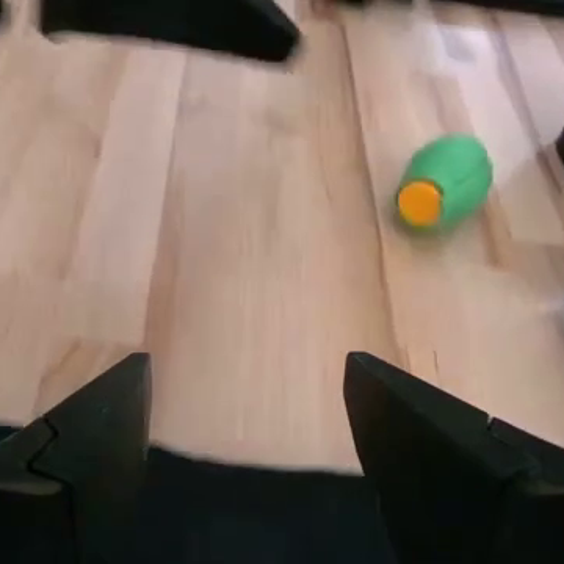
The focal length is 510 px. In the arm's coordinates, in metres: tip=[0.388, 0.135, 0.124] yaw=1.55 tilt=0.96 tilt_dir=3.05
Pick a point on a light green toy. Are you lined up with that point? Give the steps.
Light green toy: at (447, 180)
Where the gripper would land if lowered straight down: (203, 497)
Offset right in the picture ≈ 0.142 m
Offset up in the picture ≈ 0.175 m
Picture right, in the arm's axes = (cos(yaw), sin(yaw)) = (cos(1.55), sin(1.55)) = (0.021, 1.000)
Picture up, in the arm's axes = (-sin(yaw), cos(yaw)) = (-1.000, 0.021)
Move = offset right * picture right + offset up * picture up = 0.142 * (0.021, 1.000) + 0.175 * (-1.000, 0.021) = (-0.172, 0.146) m
New position = tip + move = (0.388, 0.135) + (-0.172, 0.146) = (0.216, 0.281) m
Distance to move = sqrt((-0.172)^2 + 0.146^2) = 0.226 m
Lined up (within 0.02 m)? 0.226 >= 0.02, so no
